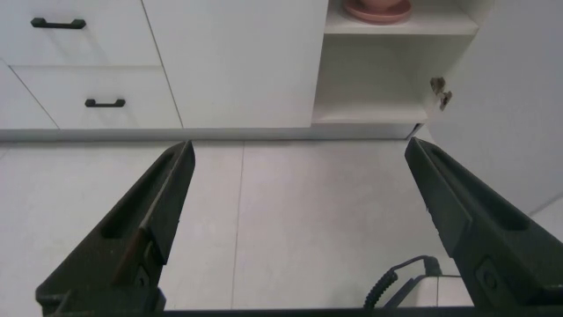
deeper object, the surface at [61, 224] vs the surface at [173, 25]	surface at [61, 224]
the surface at [16, 59] z-depth (millimetres)	691
point-to-point distance the surface at [61, 224]–the plate at [376, 15] (millimetres)	999
the plate at [376, 15] camera depth (millimetres)	694
